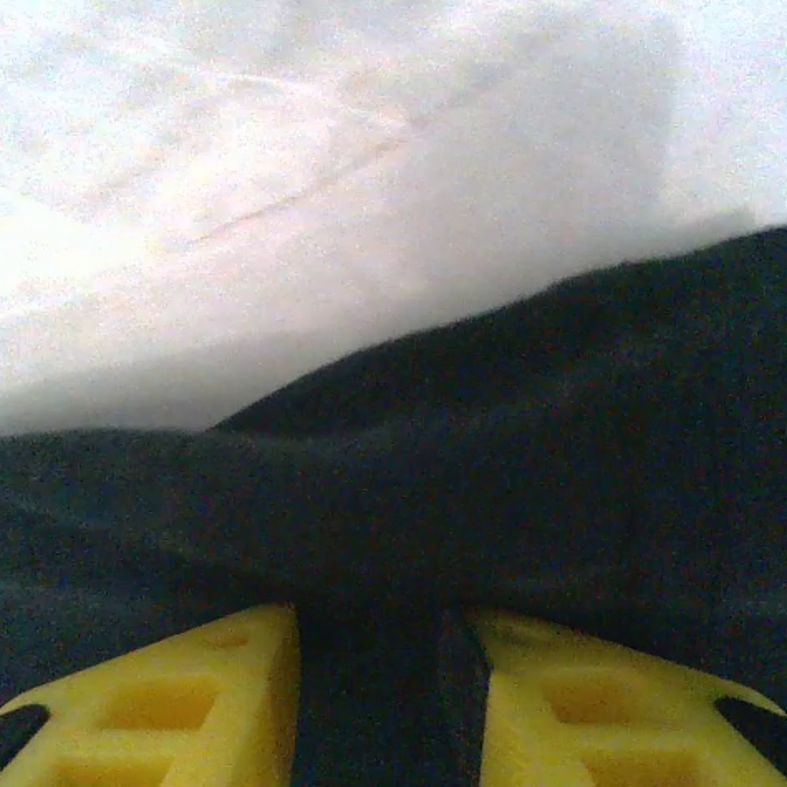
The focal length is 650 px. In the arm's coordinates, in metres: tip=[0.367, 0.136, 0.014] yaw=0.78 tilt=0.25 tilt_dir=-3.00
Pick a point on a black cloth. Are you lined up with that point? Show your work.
Black cloth: at (645, 456)
Going straight down, the gripper lands at: (377, 637)
Gap right in the image ~ 0.032 m
Gap up in the image ~ 0.031 m
Image right, in the arm's axes = (cos(yaw), sin(yaw)) = (cos(0.78), sin(0.78)) = (0.711, 0.703)
Image up, in the arm's axes = (-sin(yaw), cos(yaw)) = (-0.703, 0.711)
Move = gap right * image right + gap up * image up = 0.032 * (0.711, 0.703) + 0.031 * (-0.703, 0.711) = (0.001, 0.045) m
Target = tip + move = (0.367, 0.136) + (0.001, 0.045) = (0.368, 0.181) m
Distance to move = sqrt(0.001**2 + 0.045**2) = 0.045 m
Lined up (within 0.02 m)? 0.045 >= 0.02, so no
